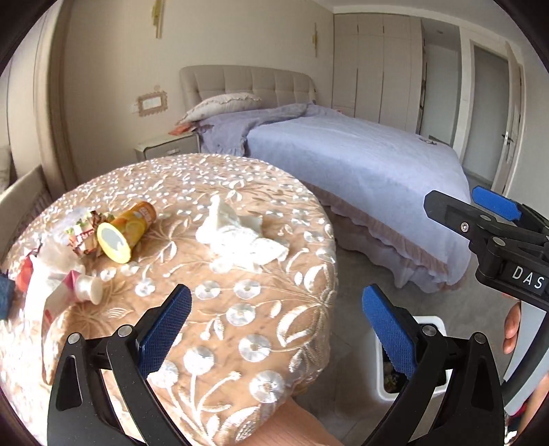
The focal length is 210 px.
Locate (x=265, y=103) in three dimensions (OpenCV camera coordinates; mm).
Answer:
(-115, -1385, 2021)

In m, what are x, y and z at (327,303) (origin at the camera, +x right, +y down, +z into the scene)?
(0.047, 0.065, 0.176)

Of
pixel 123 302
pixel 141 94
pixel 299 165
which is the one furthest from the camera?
pixel 141 94

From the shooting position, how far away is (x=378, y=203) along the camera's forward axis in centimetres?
74.9

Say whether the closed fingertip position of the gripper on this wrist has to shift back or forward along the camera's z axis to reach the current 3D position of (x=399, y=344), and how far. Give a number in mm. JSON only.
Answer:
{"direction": "back", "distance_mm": 66}

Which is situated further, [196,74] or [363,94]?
[363,94]

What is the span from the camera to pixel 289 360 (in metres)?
0.131

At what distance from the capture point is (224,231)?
21.0 cm

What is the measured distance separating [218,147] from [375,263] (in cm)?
121.3

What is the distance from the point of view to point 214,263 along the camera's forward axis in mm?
220

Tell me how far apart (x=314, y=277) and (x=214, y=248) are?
0.374 ft

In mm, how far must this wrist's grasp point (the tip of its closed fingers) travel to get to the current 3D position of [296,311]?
53

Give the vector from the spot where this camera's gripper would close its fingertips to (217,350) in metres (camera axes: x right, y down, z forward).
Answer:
(-0.044, 0.058, 0.008)

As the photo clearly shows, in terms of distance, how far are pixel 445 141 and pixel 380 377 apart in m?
4.263

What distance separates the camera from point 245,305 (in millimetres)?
175

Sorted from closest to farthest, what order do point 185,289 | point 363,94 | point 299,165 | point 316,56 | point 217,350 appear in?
point 185,289, point 217,350, point 299,165, point 316,56, point 363,94

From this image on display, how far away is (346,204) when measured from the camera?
0.872 meters

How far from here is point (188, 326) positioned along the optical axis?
15.6 centimetres

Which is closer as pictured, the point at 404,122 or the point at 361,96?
the point at 404,122

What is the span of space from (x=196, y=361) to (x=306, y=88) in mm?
3054

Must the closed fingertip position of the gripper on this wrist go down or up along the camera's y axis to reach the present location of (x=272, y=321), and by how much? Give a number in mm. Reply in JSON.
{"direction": "down", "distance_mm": 40}

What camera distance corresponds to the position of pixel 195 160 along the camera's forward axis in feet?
1.749

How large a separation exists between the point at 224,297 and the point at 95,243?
188mm

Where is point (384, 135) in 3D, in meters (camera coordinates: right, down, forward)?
(0.779, -0.678, 1.258)

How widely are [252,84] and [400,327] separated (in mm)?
2373

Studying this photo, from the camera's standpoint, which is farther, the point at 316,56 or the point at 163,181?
the point at 316,56

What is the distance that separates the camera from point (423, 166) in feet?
2.343
